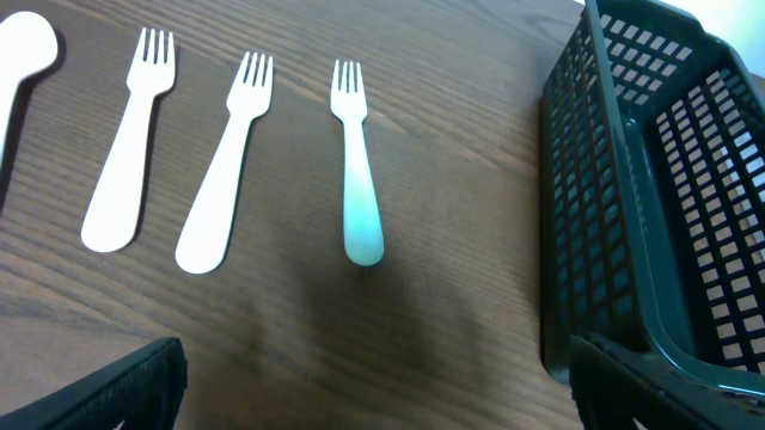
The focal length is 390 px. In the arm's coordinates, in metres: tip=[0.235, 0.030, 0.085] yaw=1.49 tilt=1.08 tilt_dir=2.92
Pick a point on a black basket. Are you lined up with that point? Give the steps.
Black basket: at (652, 166)
Going straight down, the gripper lands at: (326, 411)
Offset right in the picture ~ 0.250 m
Offset up in the picture ~ 0.192 m
Picture right, in the arm's axes = (cos(yaw), sin(yaw)) = (cos(1.49), sin(1.49)) = (0.081, 0.997)
Picture up, in the arm's axes = (-sin(yaw), cos(yaw)) = (-0.997, 0.081)
Move = offset right * picture right + offset up * picture up = 0.250 * (0.081, 0.997) + 0.192 * (-0.997, 0.081) = (-0.171, 0.265) m
Goal = tip + move = (0.235, 0.030) + (-0.171, 0.265) = (0.064, 0.295) m
Distance to move = sqrt((-0.171)**2 + 0.265**2) = 0.315 m
Lined up (within 0.02 m)? 0.315 >= 0.02, so no
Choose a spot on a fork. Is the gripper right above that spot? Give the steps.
Fork: at (203, 243)
Going straight down, the gripper lands at: (326, 411)
Offset right in the picture ~ -0.071 m
Offset up in the picture ~ 0.074 m
Picture right, in the arm's axes = (cos(yaw), sin(yaw)) = (cos(1.49), sin(1.49)) = (0.081, 0.997)
Picture up, in the arm's axes = (-sin(yaw), cos(yaw)) = (-0.997, 0.081)
Move = offset right * picture right + offset up * picture up = -0.071 * (0.081, 0.997) + 0.074 * (-0.997, 0.081) = (-0.080, -0.065) m
Goal = tip + move = (0.235, 0.030) + (-0.080, -0.065) = (0.155, -0.035) m
Distance to move = sqrt((-0.080)**2 + (-0.065)**2) = 0.103 m
Lined up (within 0.02 m)? 0.103 >= 0.02, so no
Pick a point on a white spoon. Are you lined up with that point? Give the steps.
White spoon: at (28, 36)
Going straight down, the gripper lands at: (326, 411)
Offset right in the picture ~ -0.202 m
Offset up in the picture ~ 0.195 m
Picture right, in the arm's axes = (cos(yaw), sin(yaw)) = (cos(1.49), sin(1.49)) = (0.081, 0.997)
Picture up, in the arm's axes = (-sin(yaw), cos(yaw)) = (-0.997, 0.081)
Move = offset right * picture right + offset up * picture up = -0.202 * (0.081, 0.997) + 0.195 * (-0.997, 0.081) = (-0.211, -0.186) m
Goal = tip + move = (0.235, 0.030) + (-0.211, -0.186) = (0.024, -0.156) m
Distance to move = sqrt((-0.211)**2 + (-0.186)**2) = 0.281 m
Lined up (within 0.02 m)? 0.281 >= 0.02, so no
